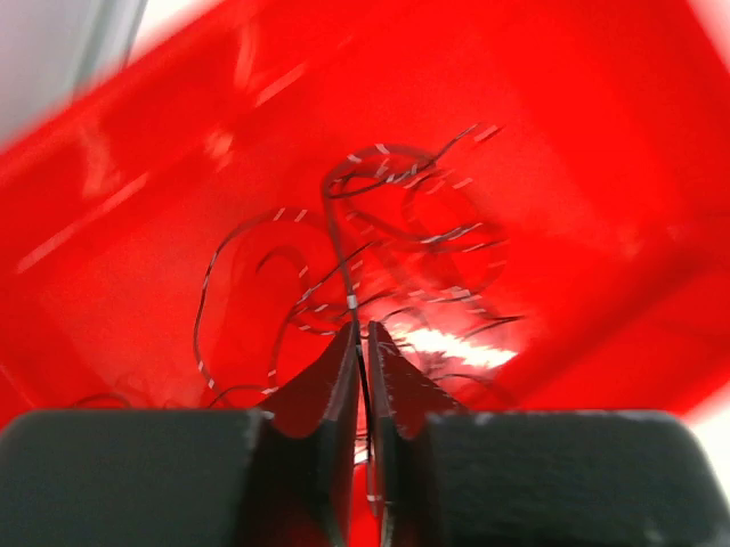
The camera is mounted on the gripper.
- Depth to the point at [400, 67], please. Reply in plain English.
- The distance from the camera to the point at [400, 67] is 0.254 metres.
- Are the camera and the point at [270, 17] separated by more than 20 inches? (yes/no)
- no
